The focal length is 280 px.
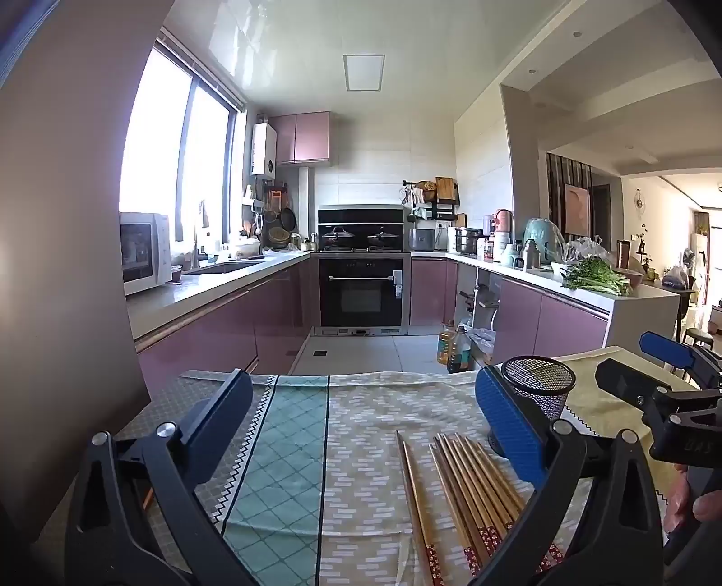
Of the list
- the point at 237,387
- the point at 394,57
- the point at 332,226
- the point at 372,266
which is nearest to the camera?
the point at 237,387

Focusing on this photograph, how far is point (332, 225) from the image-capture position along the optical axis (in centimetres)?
274.8

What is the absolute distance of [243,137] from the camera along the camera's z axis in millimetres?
2022

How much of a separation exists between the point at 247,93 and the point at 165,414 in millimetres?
2593

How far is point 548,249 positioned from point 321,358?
1843mm

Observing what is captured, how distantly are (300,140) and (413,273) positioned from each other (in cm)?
175.3

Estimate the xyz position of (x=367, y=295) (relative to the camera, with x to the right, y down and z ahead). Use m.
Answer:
(0.039, 0.029, 2.522)

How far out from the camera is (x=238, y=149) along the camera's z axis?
6.720ft

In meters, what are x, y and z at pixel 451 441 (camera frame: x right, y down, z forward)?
(0.103, 0.175, 0.279)

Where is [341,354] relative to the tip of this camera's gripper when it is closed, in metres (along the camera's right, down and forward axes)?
(-0.179, 0.470, 2.065)

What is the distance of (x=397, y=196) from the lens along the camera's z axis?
9.375 feet

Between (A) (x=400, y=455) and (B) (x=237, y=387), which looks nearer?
(B) (x=237, y=387)

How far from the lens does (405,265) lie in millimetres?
2455

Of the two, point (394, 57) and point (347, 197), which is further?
point (347, 197)

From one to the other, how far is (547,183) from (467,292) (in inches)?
86.58

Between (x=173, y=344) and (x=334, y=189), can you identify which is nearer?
(x=173, y=344)

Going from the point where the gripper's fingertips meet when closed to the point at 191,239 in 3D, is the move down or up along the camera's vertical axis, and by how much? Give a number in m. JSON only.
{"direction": "up", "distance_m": 0.338}

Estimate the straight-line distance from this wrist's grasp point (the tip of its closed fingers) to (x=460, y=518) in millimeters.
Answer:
186

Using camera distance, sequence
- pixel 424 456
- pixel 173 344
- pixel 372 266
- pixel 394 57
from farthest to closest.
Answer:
pixel 372 266
pixel 394 57
pixel 173 344
pixel 424 456

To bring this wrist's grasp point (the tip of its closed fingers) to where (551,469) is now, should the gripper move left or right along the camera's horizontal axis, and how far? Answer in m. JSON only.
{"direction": "right", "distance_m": 0.047}

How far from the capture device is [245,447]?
261 mm

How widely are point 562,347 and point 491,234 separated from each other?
130.3 cm

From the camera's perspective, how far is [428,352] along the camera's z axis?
221.2 cm

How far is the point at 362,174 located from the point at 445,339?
1.918 m

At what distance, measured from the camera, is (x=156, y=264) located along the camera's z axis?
70.4cm

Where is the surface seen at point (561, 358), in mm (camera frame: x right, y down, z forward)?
(397, 134, 444)

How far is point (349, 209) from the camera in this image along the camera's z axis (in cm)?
275.9
